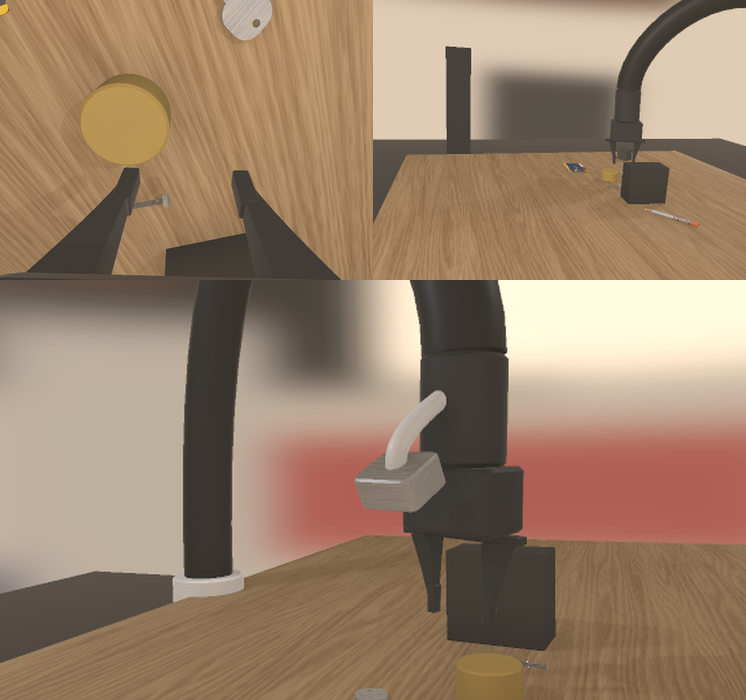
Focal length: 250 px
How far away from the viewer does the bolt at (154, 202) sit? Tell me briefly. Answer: The depth of the bolt at (154, 202) is 17.5 cm.
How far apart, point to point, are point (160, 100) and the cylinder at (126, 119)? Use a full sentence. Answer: Measured point to point, point (160, 100) and the cylinder at (126, 119) are 2.0 cm apart.
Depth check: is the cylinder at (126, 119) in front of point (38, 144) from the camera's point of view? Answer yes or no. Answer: Yes
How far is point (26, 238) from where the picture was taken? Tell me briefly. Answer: Point (26, 238) has a depth from the camera of 19.6 cm.
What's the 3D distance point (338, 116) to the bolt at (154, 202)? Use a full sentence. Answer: The actual distance between point (338, 116) and the bolt at (154, 202) is close to 13.4 cm.
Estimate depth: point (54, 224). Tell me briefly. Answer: The depth at point (54, 224) is 19.0 cm.
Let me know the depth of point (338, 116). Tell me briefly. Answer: Along the camera's viewing axis, point (338, 116) is 15.5 cm out.
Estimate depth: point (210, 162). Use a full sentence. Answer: The estimated depth of point (210, 162) from the camera is 16.8 cm.
